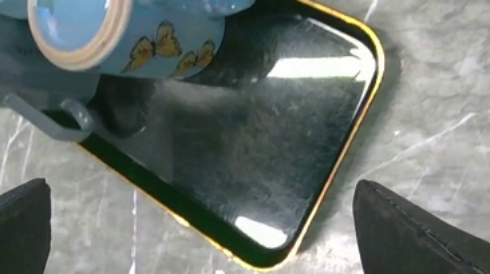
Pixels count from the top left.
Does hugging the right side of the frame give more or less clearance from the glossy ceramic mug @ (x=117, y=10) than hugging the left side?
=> more
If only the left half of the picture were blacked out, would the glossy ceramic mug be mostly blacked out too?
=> yes
